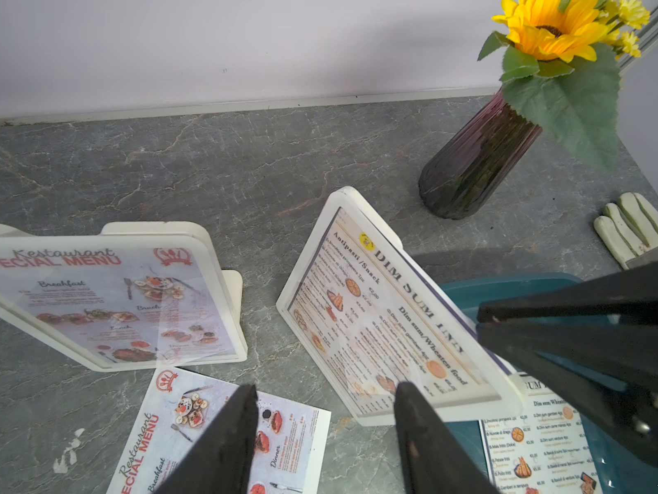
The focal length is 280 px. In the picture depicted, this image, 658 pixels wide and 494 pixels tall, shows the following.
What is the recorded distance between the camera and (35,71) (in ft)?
1.247

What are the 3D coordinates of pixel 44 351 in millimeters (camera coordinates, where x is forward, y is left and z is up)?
(308, 326, -112)

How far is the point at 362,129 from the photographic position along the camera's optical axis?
1.606ft

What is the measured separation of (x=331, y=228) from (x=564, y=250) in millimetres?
462

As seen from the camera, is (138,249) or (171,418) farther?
(171,418)

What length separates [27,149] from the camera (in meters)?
0.388

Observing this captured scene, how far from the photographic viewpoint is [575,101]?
226 millimetres

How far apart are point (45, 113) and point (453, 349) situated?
0.620 meters

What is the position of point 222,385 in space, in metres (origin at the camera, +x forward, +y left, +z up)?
(0.322, 0.125, -0.151)

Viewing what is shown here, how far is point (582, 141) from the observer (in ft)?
0.724

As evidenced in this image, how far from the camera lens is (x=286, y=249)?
0.392 m

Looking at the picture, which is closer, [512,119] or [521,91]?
[521,91]

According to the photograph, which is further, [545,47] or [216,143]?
[216,143]

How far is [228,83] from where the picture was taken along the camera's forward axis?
1.507 feet

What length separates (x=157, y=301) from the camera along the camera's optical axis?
21.2 cm

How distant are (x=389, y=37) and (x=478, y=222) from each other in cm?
31.8

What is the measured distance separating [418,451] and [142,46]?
1.750 ft

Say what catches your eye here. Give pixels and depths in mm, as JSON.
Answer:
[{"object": "SPECIAL MENU holder", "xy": [93, 299], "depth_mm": 200}]
